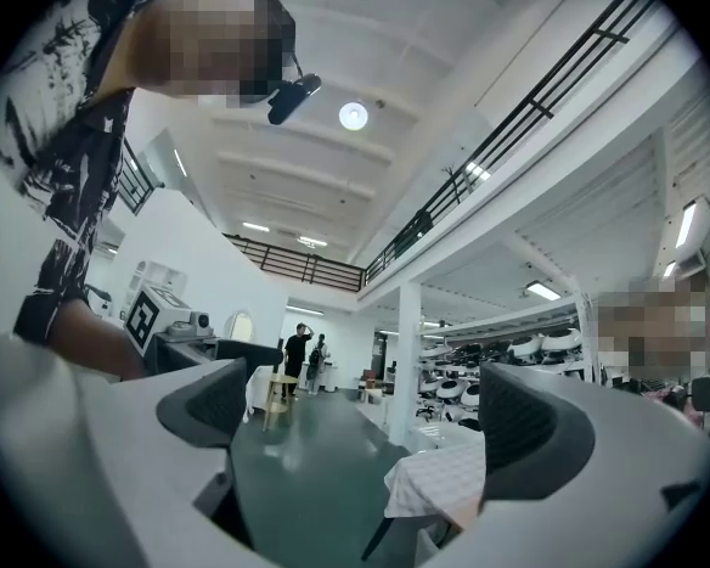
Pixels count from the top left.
(1) Measure the point at (444, 292) to the point at (258, 391), straight line.
1: 3.95 meters
2: 1.39 meters
3: 1.97 meters
4: 2.79 meters
Solution: 1
(2) Report the point-to-point distance between the point at (341, 220) and the point at (291, 271).
1: 1.67 meters
2: 13.12 meters
3: 3.31 meters
4: 6.59 meters
Solution: 3
(3) How far from the camera would you say the point at (232, 344) is?
1: 0.46 meters
2: 1.59 meters
3: 0.25 meters
4: 0.86 meters
Solution: 3
